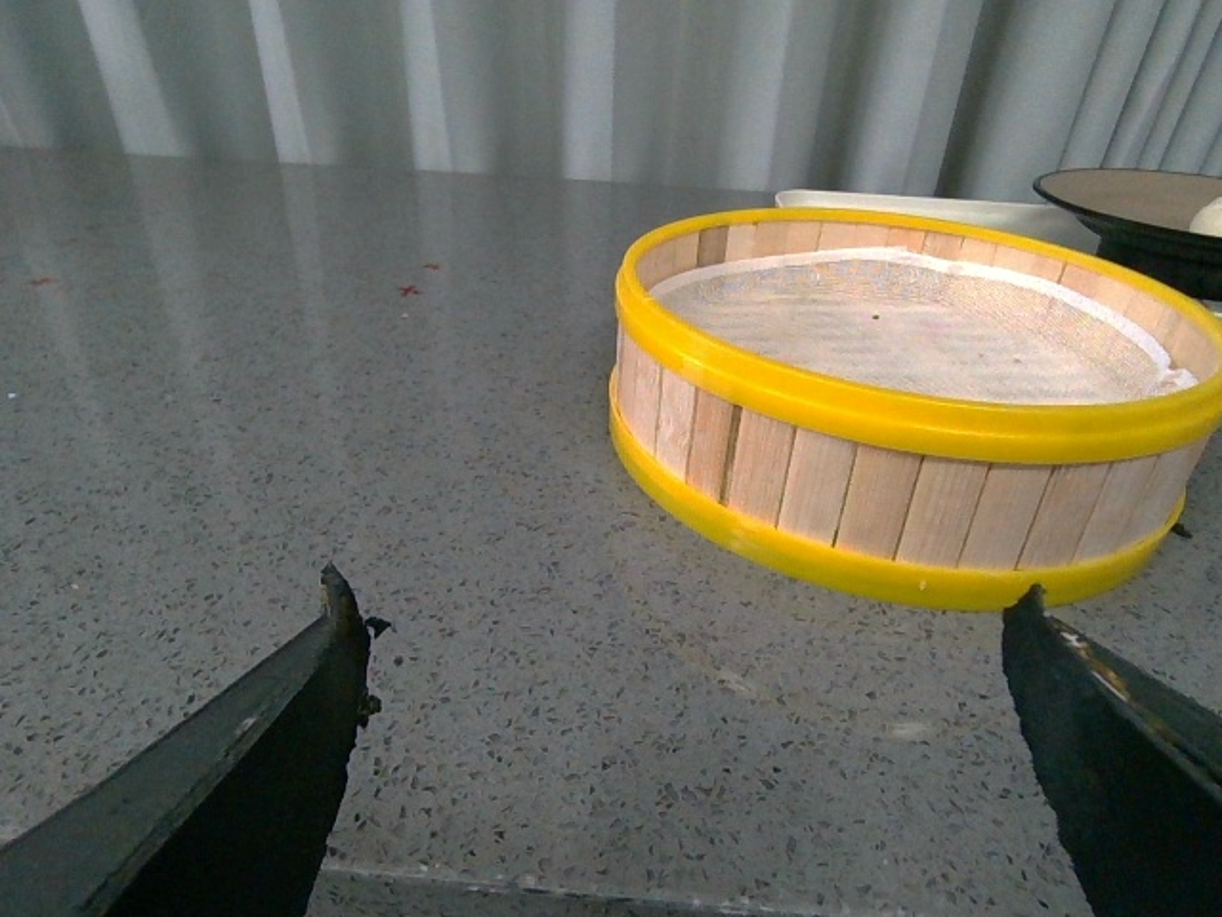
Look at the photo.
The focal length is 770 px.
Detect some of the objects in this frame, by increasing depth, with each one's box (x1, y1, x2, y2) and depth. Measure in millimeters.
1. yellow rimmed wooden drum: [611, 208, 1222, 609], 203 mm
2. white round object: [1190, 197, 1222, 237], 422 mm

